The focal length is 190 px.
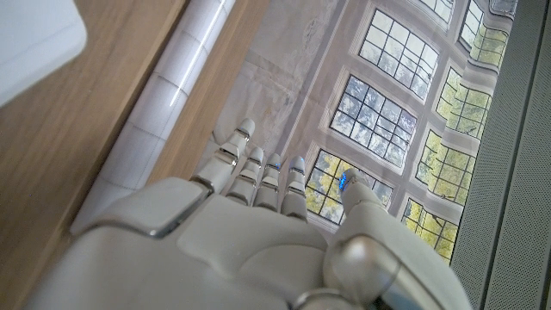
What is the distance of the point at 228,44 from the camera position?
14.77 inches

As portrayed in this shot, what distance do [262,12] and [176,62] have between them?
17.69 inches

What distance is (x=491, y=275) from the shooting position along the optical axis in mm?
991

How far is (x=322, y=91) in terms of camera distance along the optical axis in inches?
21.91

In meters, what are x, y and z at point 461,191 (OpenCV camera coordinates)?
(0.629, 0.095, 0.661)

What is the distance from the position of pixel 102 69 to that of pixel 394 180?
2.225ft

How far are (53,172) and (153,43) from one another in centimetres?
12.4

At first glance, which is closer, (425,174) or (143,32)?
(143,32)

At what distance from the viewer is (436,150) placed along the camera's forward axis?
65.1 cm

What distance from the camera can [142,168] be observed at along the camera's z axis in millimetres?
180

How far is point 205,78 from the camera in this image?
12.93 inches

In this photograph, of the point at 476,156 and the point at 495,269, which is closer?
the point at 476,156

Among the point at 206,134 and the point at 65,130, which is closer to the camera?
the point at 65,130

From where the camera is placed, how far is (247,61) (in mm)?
537

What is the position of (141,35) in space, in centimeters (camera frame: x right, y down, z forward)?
(-11.6, -9.8, 16.1)

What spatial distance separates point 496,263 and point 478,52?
98.6 cm

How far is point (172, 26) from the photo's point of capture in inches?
7.59

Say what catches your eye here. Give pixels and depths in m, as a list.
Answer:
- flashlight (164,121): 0.187 m
